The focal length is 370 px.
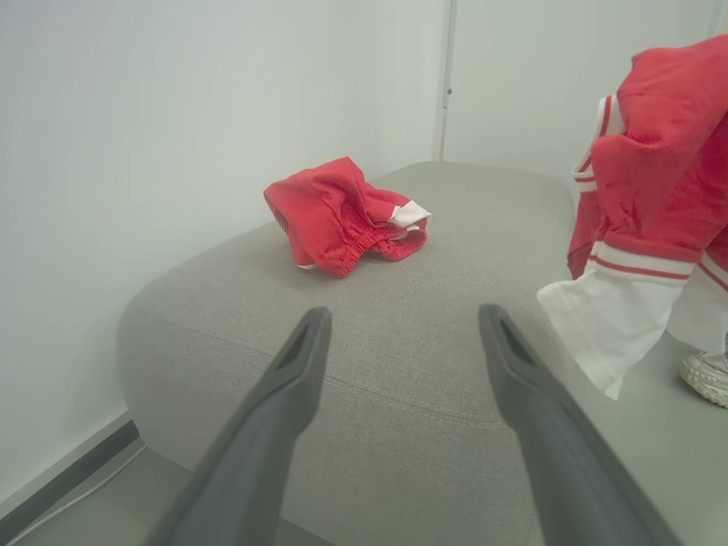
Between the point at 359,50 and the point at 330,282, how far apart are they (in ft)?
2.892

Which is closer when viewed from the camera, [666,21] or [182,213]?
[182,213]

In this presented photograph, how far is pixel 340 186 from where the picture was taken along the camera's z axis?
45.6 cm

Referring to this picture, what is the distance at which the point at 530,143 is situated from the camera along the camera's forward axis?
1340 mm

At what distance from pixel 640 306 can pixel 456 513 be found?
238mm

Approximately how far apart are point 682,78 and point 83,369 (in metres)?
0.823

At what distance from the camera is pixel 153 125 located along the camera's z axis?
64.2cm

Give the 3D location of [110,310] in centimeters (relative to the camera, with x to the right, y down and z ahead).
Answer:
(-41.8, 6.3, 65.5)

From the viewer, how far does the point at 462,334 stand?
0.377 metres

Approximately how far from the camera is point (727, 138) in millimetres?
192

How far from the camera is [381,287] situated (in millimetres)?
455

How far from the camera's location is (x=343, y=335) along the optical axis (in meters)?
0.394

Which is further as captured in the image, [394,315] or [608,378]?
[394,315]

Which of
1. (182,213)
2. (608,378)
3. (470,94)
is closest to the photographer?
(608,378)

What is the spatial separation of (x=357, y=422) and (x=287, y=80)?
78.1 cm

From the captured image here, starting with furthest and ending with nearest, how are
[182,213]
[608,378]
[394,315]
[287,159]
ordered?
[287,159] > [182,213] > [394,315] > [608,378]

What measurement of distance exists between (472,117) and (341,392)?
4.535 ft

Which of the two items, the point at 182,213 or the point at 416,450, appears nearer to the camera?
the point at 416,450

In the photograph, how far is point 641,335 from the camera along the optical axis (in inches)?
9.23

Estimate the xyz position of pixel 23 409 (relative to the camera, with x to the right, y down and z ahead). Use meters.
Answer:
(-0.496, 0.200, 0.567)

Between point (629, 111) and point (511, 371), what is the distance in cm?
21.7

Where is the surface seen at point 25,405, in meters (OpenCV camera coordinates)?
(-0.494, 0.194, 0.568)

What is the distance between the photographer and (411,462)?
322mm
